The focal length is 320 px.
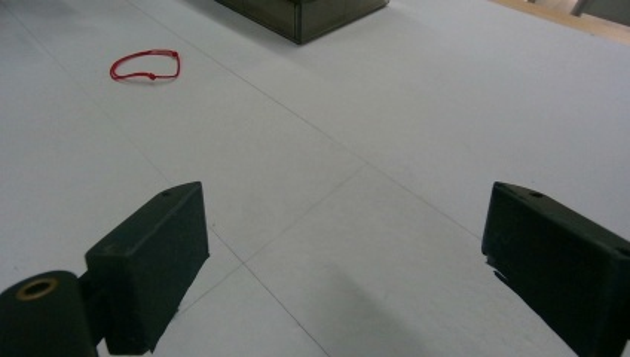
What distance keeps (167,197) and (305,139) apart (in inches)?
5.16

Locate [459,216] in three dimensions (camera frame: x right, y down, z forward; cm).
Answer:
(7.8, 2.1, 17.3)

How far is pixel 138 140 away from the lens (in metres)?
0.20

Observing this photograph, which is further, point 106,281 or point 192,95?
point 192,95

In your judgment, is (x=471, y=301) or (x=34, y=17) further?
(x=34, y=17)

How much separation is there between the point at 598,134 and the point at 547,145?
4.2 centimetres

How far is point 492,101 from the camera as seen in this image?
9.41 inches

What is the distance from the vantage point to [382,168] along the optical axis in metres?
0.19

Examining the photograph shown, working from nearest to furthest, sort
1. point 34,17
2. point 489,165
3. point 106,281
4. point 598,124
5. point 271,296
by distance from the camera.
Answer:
point 106,281, point 271,296, point 489,165, point 598,124, point 34,17

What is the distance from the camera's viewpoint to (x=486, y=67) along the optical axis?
0.27m

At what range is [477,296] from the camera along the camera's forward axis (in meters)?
0.14

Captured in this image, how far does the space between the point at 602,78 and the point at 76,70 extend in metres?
0.42

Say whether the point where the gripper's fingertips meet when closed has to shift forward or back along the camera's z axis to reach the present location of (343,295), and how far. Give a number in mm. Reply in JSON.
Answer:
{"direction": "forward", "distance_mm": 31}

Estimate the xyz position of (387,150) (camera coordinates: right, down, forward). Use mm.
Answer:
(45, -17, 202)

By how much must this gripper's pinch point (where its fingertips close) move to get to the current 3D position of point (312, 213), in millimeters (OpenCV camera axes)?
(-10, 12, 58)

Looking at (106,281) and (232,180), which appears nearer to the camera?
(106,281)

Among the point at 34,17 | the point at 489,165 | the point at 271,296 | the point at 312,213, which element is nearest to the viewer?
the point at 271,296

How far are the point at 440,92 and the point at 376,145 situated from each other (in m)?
0.08

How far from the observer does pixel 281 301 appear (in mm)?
141

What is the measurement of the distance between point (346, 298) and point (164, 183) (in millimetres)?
116

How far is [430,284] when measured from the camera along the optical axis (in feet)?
0.49

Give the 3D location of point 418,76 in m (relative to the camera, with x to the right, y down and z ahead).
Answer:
(0.082, -0.081, 0.256)

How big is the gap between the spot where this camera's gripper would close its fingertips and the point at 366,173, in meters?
0.08

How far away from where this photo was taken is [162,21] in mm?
302

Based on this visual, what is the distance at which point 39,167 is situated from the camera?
0.18m

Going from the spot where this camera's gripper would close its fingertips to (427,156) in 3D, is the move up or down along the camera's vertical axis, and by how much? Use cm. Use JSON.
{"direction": "up", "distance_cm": 2.0}

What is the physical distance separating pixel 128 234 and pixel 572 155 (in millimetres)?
250
